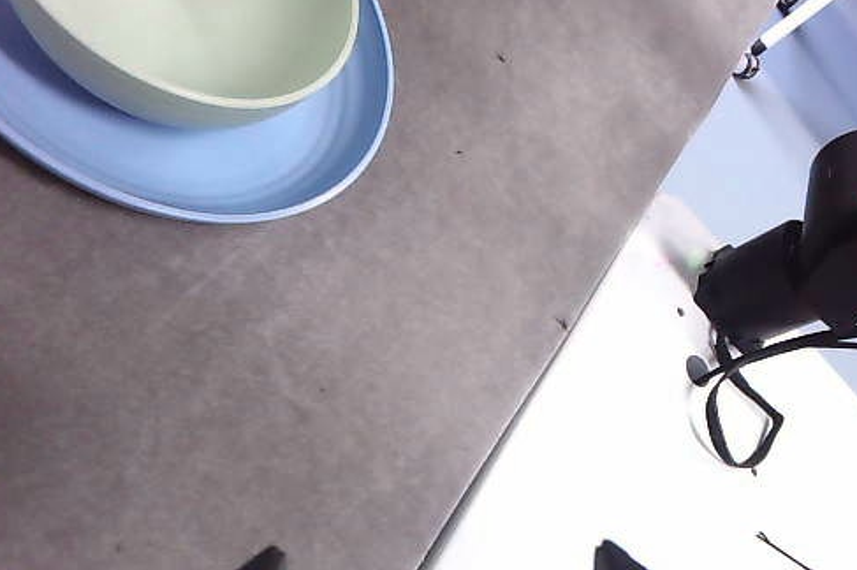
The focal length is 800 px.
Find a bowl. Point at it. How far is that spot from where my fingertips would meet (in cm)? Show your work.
Where the fingertips would meet: at (448, 567), depth ≈ 12.3 cm
Bowl: at (185, 39), depth ≈ 34.6 cm
Ahead = object depth − fingertip depth = 34.6 − 12.3 = 22.3 cm
Right of the fingertips ≈ -11.2 cm
Down from the fingertips ≈ -17.5 cm
Distance = √(ahead² + right² + down²) = √(22.3² + (-11.2)² + (-17.5)²) = 30.5 cm
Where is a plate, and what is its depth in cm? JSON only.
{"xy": [275, 168], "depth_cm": 35.0}
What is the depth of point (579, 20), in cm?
51.8
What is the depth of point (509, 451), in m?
0.39
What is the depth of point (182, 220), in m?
0.33
